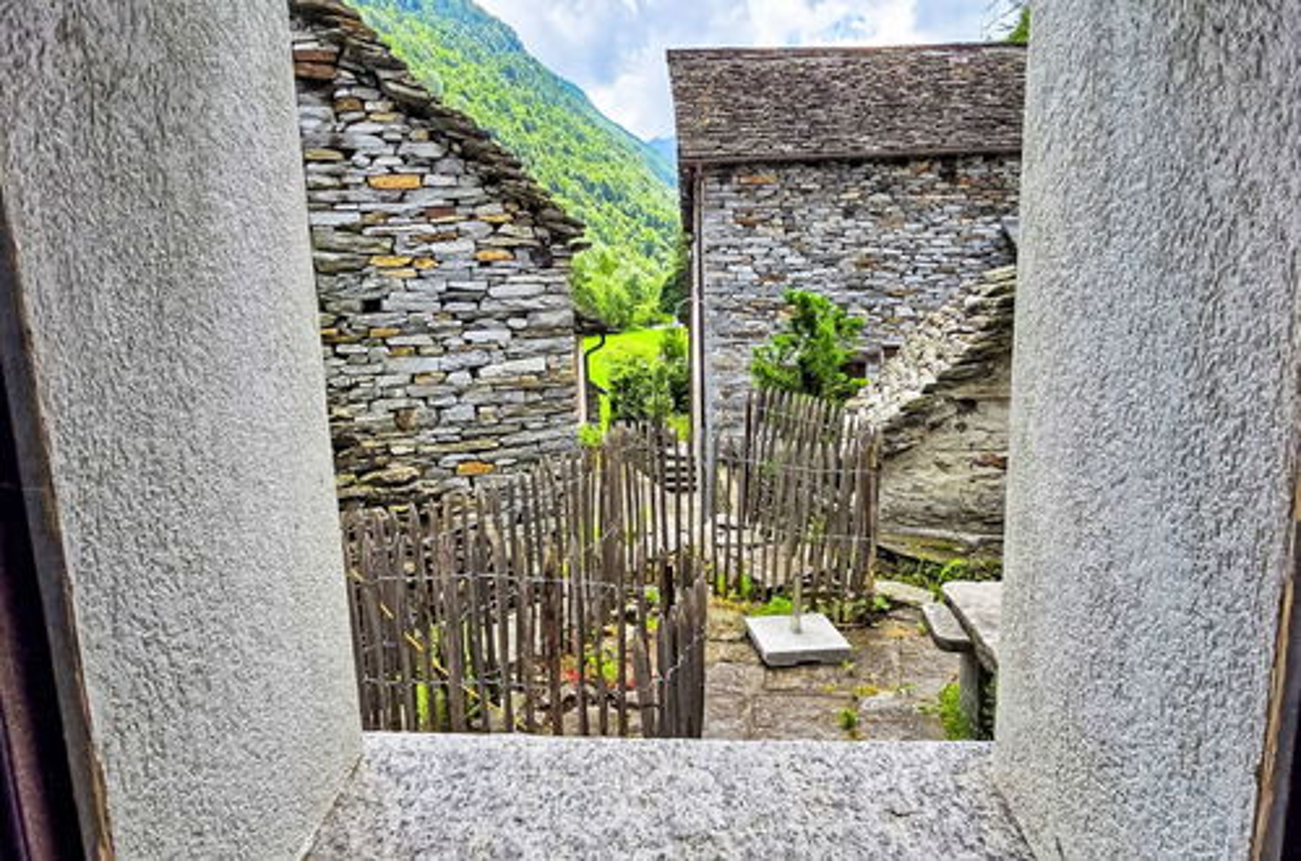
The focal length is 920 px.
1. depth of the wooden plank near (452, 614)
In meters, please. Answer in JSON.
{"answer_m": 4.46}
